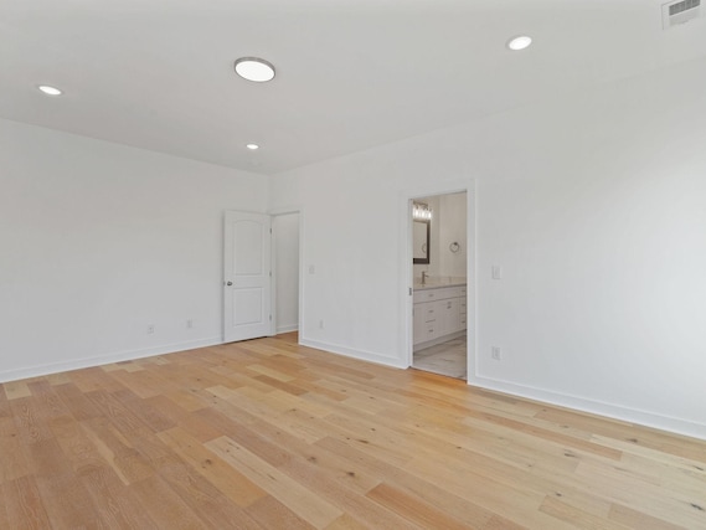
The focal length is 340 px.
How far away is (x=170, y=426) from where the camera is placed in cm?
259

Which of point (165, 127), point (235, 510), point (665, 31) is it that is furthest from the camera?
point (165, 127)

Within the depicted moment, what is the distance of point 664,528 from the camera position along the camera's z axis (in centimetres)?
151

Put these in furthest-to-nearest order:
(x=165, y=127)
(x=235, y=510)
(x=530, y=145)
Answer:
(x=165, y=127) → (x=530, y=145) → (x=235, y=510)

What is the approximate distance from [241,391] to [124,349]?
209 centimetres

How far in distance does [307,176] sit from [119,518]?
4.30 m

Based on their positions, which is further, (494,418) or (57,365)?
(57,365)

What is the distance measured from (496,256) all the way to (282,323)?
412 centimetres

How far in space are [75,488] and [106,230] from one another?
10.6 feet

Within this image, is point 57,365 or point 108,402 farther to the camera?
point 57,365

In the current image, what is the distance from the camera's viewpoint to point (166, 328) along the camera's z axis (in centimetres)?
472

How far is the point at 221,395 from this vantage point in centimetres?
319

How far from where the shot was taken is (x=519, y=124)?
3.10 m

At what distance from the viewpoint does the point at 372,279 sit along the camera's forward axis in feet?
14.0

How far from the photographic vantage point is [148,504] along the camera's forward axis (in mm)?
1764

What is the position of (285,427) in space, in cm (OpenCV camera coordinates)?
(-49, 120, 255)

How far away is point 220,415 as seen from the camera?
2769mm

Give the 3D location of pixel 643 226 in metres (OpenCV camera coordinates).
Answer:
(2.19, -0.29, 2.49)

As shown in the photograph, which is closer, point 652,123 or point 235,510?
point 235,510

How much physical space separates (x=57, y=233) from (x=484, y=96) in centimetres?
467

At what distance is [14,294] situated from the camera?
3.68 m

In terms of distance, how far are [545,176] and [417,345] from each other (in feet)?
9.12

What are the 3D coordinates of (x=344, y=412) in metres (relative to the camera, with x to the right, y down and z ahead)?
(-0.06, 1.20, 2.78)
